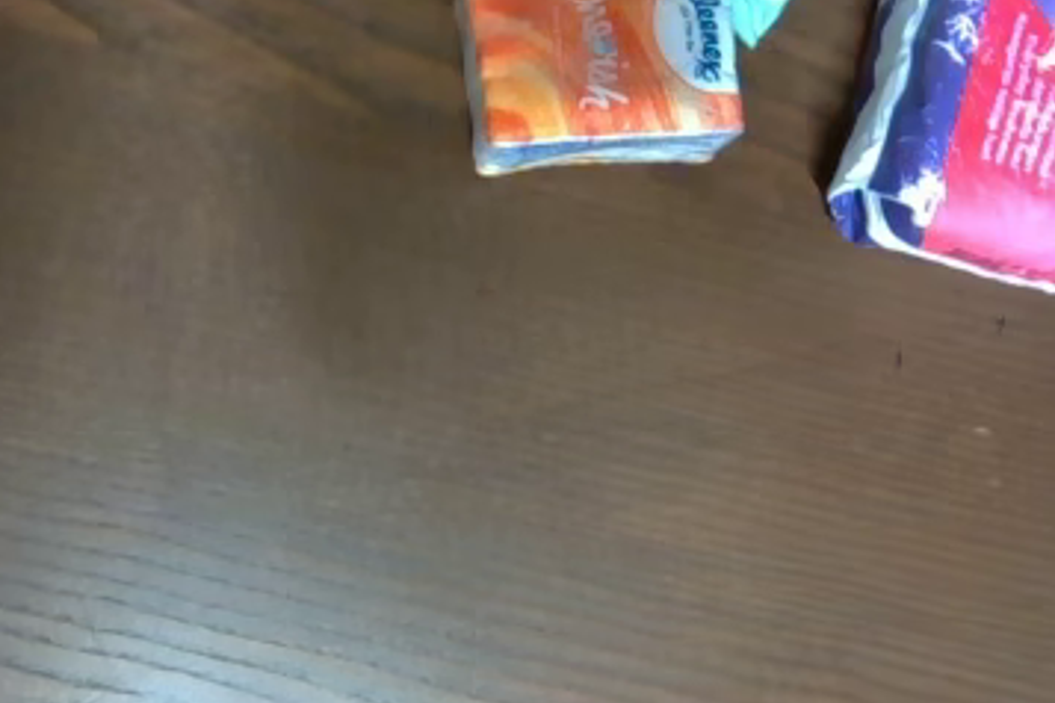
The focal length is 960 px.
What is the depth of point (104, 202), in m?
0.27
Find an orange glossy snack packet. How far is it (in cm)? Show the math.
Pixel: (598, 36)
Endpoints: (465, 67), (733, 51)
Apparent size = √((733 - 465)² + (67 - 51)²) = 268 px
Physical size ≈ 7.3 cm
Distance from the camera = focal length × physical size / apparent size = 960 × 7.3 / 268 = 26.1 cm
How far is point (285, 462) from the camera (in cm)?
28.4
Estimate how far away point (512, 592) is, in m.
0.30
